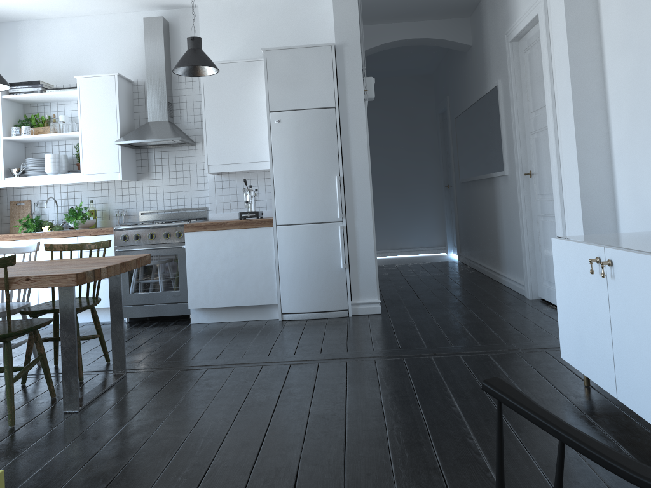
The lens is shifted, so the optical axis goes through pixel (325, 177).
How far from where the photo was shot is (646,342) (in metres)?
1.99

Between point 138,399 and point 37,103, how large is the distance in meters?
3.99

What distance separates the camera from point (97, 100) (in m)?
5.44

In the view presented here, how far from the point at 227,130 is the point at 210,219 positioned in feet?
3.12

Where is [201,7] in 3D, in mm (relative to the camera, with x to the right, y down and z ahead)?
(-1260, -1724, 5674)

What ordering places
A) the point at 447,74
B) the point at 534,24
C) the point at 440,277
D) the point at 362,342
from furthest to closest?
the point at 447,74, the point at 440,277, the point at 534,24, the point at 362,342

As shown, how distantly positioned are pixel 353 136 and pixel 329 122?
0.25 metres

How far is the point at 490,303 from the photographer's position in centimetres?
498

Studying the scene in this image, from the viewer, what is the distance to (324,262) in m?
4.79

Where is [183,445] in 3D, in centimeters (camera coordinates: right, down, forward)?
(-60, 113, 236)

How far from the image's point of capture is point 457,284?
6.11 m

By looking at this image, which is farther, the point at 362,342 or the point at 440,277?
the point at 440,277

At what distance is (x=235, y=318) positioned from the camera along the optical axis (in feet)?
16.1

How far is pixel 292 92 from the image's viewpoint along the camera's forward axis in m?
4.89

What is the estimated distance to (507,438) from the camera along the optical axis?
7.32 feet

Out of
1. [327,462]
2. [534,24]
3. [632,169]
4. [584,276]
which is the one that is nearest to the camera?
[327,462]

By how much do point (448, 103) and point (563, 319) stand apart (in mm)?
5934

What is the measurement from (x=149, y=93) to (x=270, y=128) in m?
1.52

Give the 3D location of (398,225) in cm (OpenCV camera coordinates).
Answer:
(127, 84, 965)

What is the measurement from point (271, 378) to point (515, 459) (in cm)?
154

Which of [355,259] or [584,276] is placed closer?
[584,276]

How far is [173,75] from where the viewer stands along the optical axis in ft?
19.0

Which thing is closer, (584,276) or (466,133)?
(584,276)
